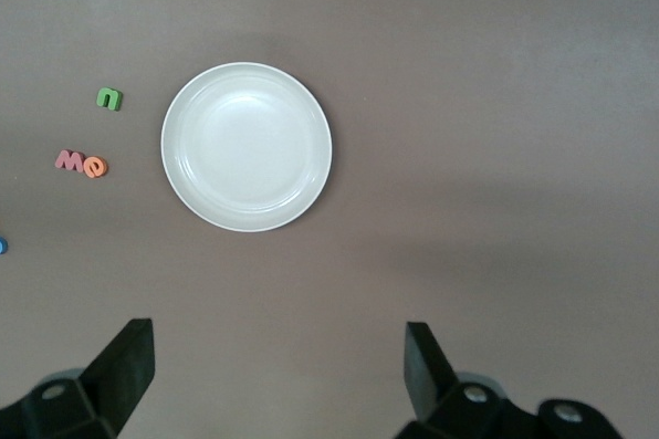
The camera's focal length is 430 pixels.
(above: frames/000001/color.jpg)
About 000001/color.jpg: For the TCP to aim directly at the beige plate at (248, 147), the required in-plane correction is six centimetres left and five centimetres up.
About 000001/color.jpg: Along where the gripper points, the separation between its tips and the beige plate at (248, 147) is thirty-six centimetres.
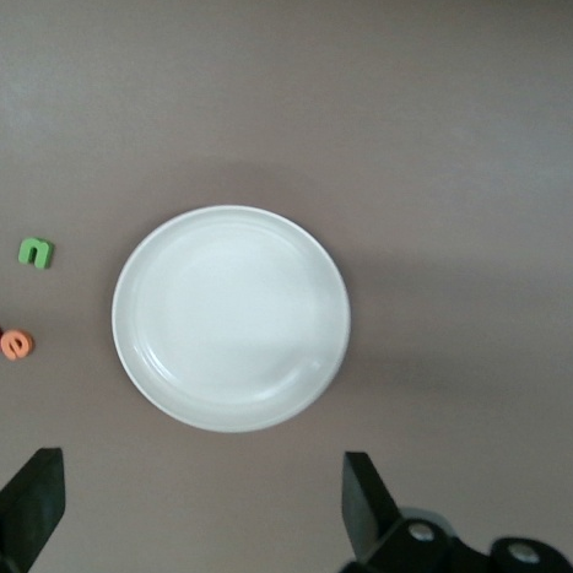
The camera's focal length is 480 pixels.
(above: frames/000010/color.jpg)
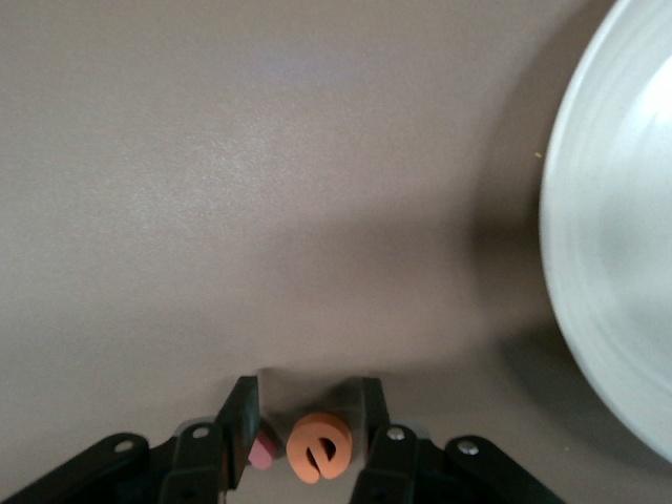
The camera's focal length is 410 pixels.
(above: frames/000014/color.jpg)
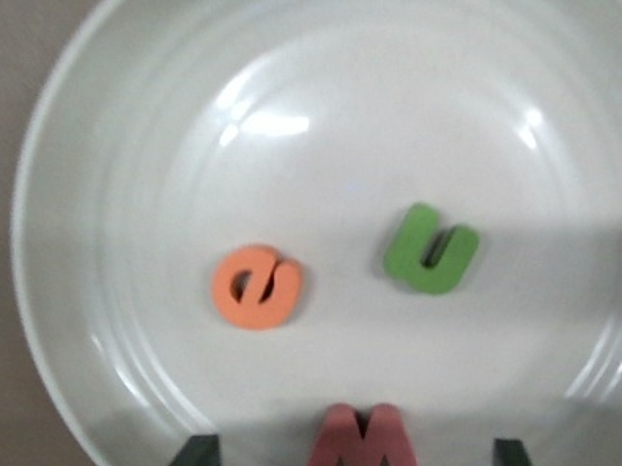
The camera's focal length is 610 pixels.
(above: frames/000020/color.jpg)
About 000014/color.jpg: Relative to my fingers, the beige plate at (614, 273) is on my right.
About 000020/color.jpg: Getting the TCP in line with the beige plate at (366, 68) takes zero centimetres right and eleven centimetres up.
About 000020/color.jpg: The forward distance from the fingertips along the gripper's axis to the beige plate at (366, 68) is three centimetres.
